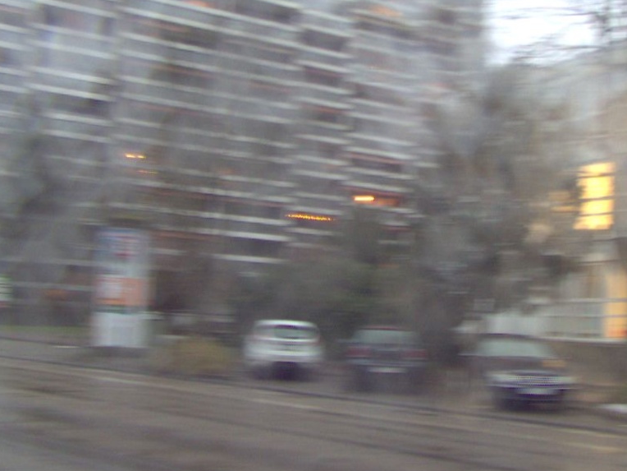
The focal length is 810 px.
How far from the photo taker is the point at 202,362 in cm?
1972

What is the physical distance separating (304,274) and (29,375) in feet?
50.2

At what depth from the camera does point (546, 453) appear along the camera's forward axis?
350 inches

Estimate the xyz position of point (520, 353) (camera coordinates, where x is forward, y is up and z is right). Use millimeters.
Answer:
(14961, -2121, 3910)

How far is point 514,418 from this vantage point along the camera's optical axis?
41.4ft

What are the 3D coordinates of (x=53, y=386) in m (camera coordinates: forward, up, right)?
(13.33, -2.40, -4.30)

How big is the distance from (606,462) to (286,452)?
3457mm

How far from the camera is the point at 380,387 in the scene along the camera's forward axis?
17.1 metres

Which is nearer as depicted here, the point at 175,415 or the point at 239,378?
the point at 175,415

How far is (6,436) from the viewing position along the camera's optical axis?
8103mm

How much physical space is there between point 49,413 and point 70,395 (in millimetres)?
2341

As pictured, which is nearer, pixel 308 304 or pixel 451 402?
pixel 451 402

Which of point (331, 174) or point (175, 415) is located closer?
point (175, 415)

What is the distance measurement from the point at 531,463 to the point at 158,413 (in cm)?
507

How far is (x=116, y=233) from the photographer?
22.5 metres

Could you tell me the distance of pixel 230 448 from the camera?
799 cm

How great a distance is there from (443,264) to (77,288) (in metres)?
37.5

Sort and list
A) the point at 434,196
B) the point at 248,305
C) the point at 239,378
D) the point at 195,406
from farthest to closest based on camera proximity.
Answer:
the point at 248,305 → the point at 434,196 → the point at 239,378 → the point at 195,406

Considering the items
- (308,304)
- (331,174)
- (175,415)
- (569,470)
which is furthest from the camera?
(331,174)

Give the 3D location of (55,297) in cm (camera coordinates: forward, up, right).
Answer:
(5087, -378, -1609)

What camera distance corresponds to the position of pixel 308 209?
67.1 m

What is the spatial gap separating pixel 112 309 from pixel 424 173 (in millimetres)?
10491

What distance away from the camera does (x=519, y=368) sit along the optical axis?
14.8m
